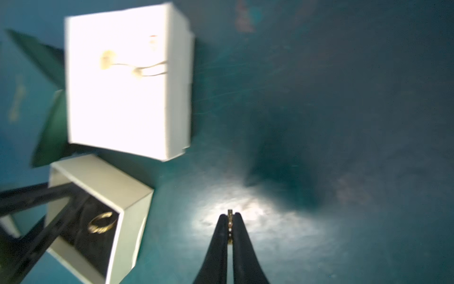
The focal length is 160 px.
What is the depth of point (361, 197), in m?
0.10
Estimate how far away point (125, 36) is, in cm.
10.1
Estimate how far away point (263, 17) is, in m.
0.11
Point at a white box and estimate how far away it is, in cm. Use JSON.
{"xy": [130, 99], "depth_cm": 10.5}
